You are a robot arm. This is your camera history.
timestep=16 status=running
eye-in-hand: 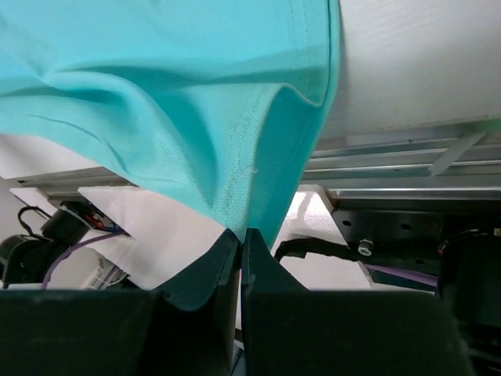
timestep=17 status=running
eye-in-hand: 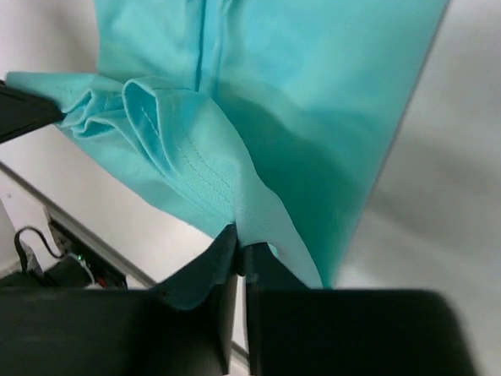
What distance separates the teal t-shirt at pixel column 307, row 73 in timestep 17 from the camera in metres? 0.183
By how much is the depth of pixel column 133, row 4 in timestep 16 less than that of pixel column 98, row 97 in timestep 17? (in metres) 0.052
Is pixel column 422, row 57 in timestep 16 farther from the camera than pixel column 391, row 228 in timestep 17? nope
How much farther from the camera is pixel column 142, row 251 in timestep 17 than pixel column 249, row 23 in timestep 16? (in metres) 0.276
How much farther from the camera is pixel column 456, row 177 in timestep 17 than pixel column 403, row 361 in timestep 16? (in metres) 0.137
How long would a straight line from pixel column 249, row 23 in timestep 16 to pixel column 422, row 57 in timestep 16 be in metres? 0.076
